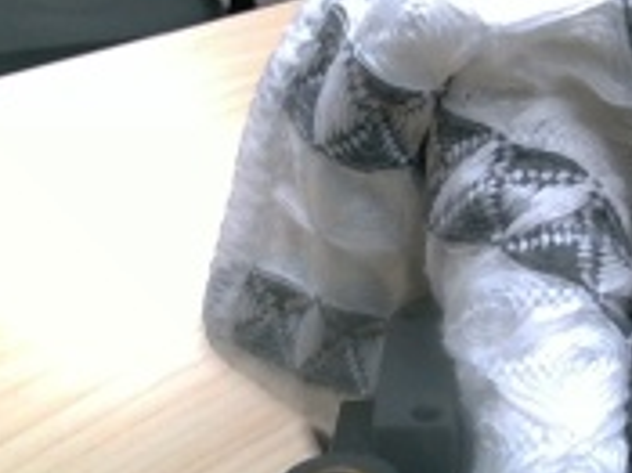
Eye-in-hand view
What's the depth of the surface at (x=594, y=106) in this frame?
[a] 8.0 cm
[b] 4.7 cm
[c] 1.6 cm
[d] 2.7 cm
a
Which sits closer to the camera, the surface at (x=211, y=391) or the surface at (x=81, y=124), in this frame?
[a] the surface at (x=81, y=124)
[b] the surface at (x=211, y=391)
b
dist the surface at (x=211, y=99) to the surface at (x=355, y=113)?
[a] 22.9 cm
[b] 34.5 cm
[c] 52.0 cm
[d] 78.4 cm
b
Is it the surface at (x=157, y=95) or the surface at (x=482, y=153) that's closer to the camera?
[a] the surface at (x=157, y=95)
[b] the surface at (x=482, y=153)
b
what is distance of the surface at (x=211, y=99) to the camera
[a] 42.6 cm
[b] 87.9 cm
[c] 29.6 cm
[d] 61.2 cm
a
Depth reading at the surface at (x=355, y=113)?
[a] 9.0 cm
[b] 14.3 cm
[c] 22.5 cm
a
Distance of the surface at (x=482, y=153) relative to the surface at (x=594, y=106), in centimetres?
1.3 cm
